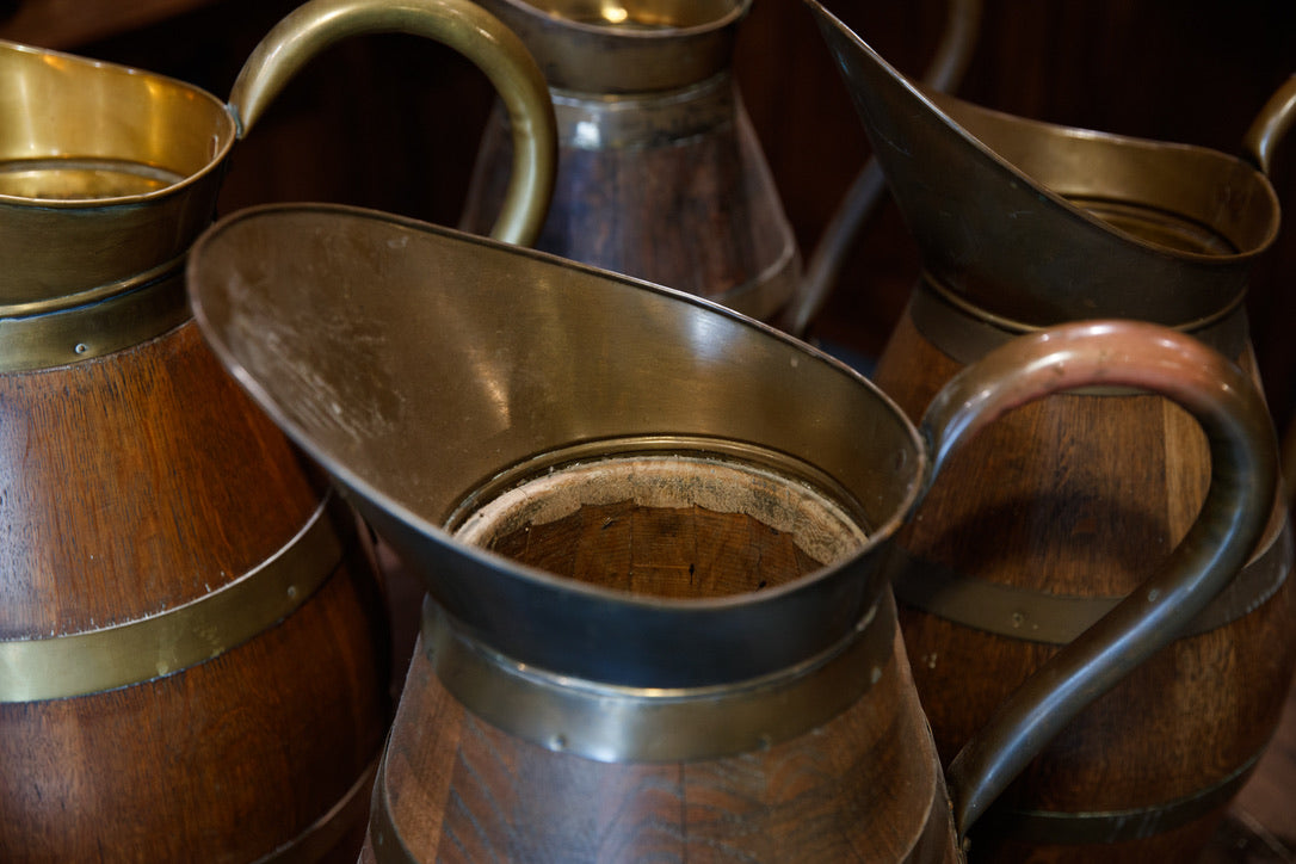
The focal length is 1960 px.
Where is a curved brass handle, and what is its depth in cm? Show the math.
Position in the image: (1179, 571)
Edges: (962, 834), (1168, 329)
Apparent size = sqrt((1168 - 962)^2 + (834 - 329)^2) = 545 px
Actual size: about 14.6 cm
Distance = focal length * actual size / apparent size = 1960 * 14.6 / 545 = 52.5 cm
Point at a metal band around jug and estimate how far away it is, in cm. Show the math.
Position in the image: (660, 709)
Edges: (457, 697), (877, 678)
Apparent size = sqrt((877 - 457)^2 + (697 - 678)^2) = 420 px
Actual size: about 10.6 cm
Distance = focal length * actual size / apparent size = 1960 * 10.6 / 420 = 49.5 cm
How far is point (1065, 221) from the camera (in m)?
0.607
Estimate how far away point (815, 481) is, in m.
0.568
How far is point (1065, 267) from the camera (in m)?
0.619
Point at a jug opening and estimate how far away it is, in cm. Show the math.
Position in the image: (668, 526)
Edges: (463, 522), (863, 530)
Apparent size = sqrt((863 - 463)^2 + (530 - 522)^2) = 400 px
Actual size: about 12.0 cm
Distance = focal length * actual size / apparent size = 1960 * 12.0 / 400 = 58.8 cm
